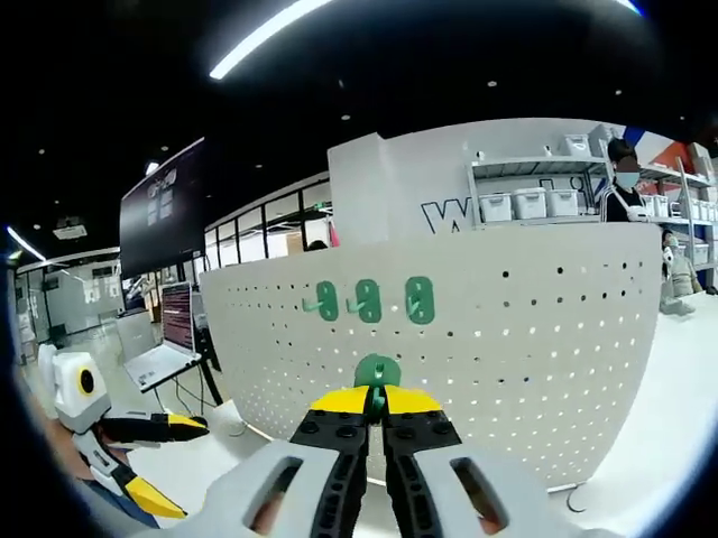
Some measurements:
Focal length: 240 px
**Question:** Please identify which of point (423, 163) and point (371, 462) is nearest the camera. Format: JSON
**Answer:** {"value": "point (371, 462)"}

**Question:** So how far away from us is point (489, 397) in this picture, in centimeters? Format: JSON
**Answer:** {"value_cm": 19}

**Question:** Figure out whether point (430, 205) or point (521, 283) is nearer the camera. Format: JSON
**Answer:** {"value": "point (521, 283)"}

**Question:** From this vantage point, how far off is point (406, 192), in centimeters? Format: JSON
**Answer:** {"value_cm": 266}

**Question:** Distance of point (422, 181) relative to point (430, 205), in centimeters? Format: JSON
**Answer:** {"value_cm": 31}

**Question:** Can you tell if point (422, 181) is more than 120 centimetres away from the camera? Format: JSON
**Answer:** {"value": true}

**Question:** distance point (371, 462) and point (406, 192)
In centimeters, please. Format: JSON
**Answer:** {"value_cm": 272}

